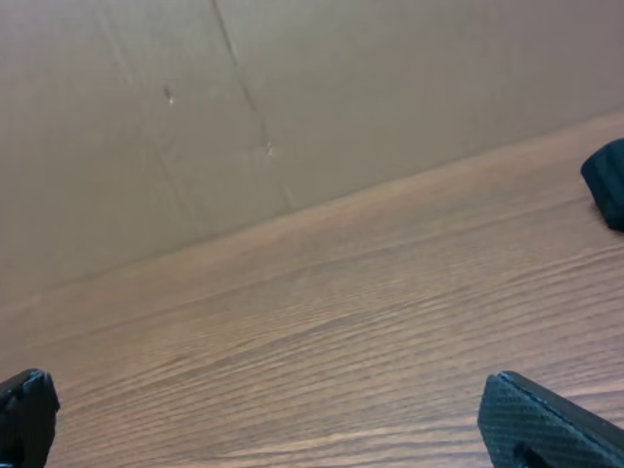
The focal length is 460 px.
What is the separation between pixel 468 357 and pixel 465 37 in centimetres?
40.5

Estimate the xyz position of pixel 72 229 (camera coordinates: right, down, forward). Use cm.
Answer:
(-37.3, -0.7, 67.8)

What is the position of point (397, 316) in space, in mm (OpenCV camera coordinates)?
(71, 69, 392)

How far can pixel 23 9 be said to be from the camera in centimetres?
54.1

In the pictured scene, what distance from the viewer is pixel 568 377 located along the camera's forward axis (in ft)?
0.97

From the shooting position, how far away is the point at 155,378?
0.42 meters

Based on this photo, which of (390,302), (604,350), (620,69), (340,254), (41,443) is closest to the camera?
(41,443)

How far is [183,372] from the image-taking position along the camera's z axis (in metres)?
0.42

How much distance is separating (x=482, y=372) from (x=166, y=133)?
1.609 ft

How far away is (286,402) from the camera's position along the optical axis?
1.145 ft

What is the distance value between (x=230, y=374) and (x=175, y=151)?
0.35 meters

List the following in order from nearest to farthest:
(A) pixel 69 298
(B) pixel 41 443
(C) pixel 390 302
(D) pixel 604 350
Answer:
(B) pixel 41 443 < (D) pixel 604 350 < (C) pixel 390 302 < (A) pixel 69 298

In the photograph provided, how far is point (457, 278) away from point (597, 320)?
0.11 m

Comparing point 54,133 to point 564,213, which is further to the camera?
point 54,133

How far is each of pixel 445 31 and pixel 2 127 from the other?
61.1 cm

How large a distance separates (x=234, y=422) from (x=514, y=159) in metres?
0.44

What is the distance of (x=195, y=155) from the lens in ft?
2.06

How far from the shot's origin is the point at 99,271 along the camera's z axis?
2.334 ft

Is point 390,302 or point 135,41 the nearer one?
point 390,302

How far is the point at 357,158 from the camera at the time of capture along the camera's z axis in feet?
2.06

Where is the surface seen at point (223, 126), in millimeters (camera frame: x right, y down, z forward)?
(-121, -146, 610)

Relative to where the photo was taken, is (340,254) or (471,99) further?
(471,99)

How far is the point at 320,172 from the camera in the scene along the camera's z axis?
0.64 metres
